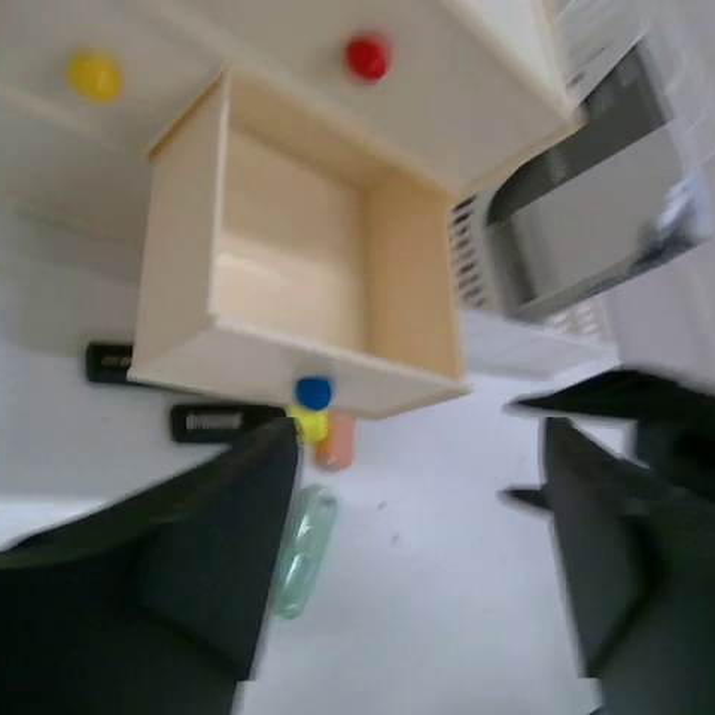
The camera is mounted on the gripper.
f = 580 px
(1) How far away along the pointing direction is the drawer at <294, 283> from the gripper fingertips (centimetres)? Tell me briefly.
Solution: The drawer at <294, 283>: 16.3 centimeters.
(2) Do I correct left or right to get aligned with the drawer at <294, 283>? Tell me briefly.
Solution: Left, as far as I can tell.
